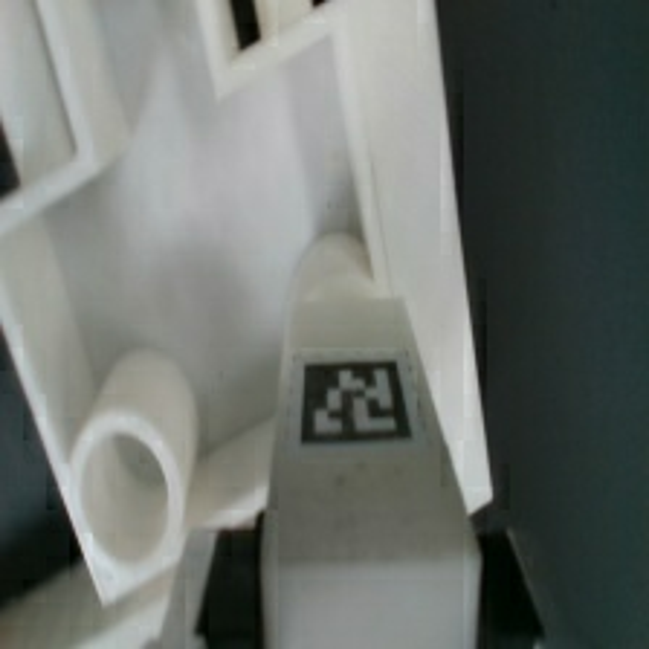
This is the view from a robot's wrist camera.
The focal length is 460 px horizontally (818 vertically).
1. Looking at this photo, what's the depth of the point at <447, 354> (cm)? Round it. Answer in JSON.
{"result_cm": 14}
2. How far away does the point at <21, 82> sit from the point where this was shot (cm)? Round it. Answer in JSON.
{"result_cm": 13}
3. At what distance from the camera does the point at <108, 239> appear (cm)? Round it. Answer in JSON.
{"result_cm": 16}
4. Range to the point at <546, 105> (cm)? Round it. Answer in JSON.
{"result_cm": 16}
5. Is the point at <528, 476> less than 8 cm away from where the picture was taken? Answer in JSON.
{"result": false}
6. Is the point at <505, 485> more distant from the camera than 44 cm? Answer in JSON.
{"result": false}
